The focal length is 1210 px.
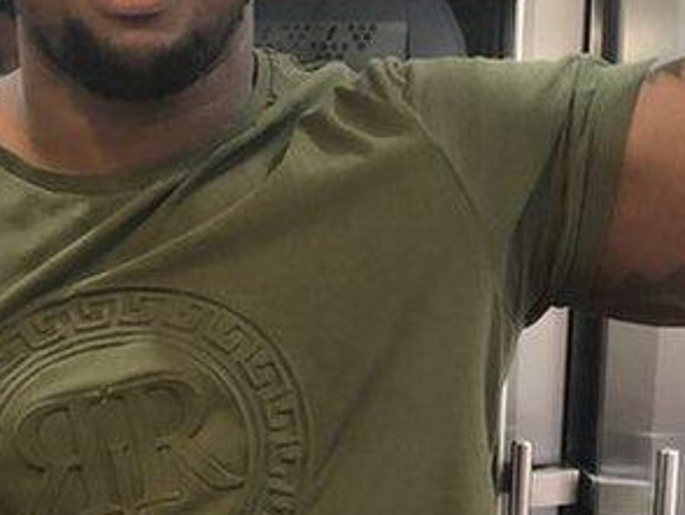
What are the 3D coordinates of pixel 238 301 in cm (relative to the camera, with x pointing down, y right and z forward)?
(3, -7, 82)

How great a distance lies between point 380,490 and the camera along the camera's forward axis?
0.83 m

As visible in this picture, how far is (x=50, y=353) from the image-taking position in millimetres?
810

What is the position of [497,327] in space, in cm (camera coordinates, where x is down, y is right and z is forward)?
(5, 11, 87)

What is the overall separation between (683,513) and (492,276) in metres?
0.62

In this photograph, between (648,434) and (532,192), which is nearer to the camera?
(532,192)

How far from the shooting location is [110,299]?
82cm

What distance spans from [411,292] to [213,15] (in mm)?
237

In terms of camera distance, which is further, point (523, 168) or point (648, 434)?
point (648, 434)

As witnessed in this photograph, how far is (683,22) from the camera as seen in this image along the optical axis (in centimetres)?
126

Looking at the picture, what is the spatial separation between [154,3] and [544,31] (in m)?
0.56

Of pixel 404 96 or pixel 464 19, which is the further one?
pixel 464 19

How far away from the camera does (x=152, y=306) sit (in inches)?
32.1

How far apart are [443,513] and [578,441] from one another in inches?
22.2

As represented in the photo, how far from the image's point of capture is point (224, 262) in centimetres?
82

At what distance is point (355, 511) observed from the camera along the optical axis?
822 millimetres

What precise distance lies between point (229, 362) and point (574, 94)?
0.30m

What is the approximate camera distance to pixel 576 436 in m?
1.37

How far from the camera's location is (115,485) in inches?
32.1

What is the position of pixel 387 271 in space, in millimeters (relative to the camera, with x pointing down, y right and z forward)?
(9, 31, 838)

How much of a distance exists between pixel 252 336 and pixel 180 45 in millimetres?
208
